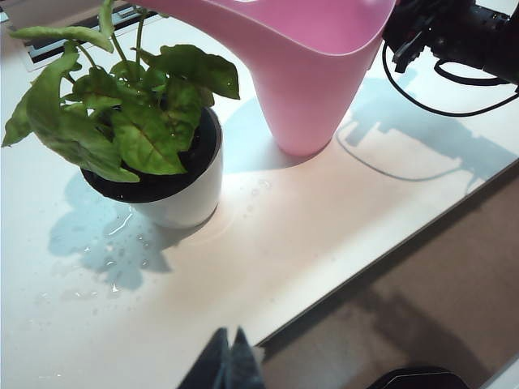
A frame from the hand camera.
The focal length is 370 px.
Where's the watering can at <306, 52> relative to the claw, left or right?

Looks like right.

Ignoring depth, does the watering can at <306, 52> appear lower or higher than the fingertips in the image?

The watering can at <306, 52> is higher in the image.

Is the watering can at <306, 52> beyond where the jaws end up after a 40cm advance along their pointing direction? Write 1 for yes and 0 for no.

0

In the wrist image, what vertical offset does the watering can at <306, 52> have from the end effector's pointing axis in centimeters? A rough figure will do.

Estimate: 3cm up.

